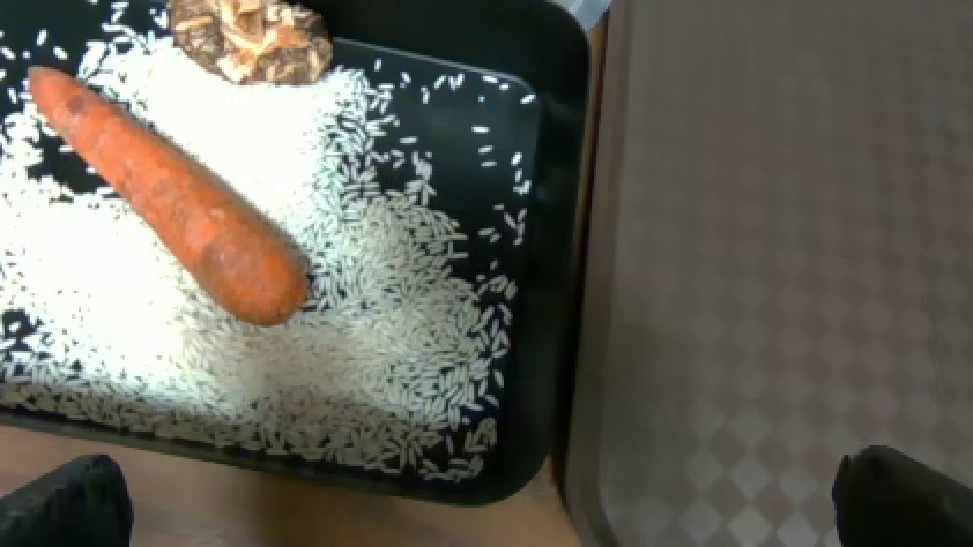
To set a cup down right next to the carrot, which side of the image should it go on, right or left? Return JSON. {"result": "left"}
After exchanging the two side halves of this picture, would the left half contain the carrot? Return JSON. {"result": "no"}
